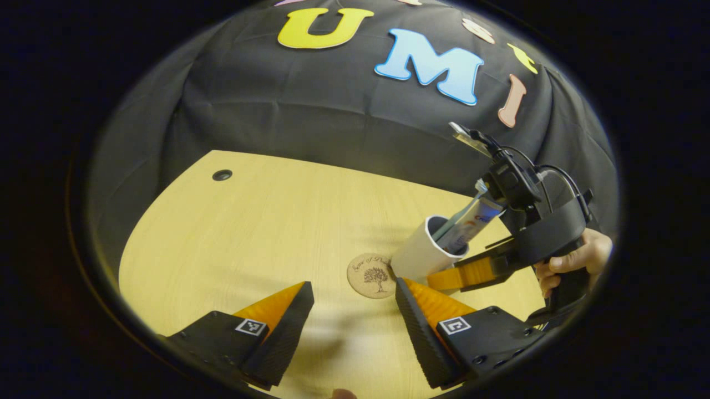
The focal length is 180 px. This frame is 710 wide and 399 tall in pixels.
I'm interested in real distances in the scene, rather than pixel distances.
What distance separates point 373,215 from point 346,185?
0.15 m

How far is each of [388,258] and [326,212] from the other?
0.19 m

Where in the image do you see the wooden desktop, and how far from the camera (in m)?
(266,221), 0.356 m

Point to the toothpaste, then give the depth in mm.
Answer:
(471, 221), 219 mm

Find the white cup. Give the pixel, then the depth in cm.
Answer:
(417, 255), 25.7 cm

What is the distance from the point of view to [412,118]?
591mm

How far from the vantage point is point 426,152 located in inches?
26.82

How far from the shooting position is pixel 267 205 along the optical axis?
1.301 feet

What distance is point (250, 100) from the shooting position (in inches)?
19.44

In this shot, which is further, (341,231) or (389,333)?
(341,231)

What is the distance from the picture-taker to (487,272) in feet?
0.50

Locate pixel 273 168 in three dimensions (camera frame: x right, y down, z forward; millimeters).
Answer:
(-269, -137, 537)

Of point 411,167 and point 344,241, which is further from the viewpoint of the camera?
point 411,167

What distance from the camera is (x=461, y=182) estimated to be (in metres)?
0.78

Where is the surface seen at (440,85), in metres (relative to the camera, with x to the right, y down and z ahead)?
(0.336, -0.530, 0.483)

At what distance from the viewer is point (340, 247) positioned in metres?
0.36

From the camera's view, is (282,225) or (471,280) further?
(282,225)

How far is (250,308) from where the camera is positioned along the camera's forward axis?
84 mm

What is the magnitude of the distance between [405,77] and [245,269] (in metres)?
0.81

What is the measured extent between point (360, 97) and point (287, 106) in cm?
28.1

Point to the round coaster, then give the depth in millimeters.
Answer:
[373, 275], 312 millimeters
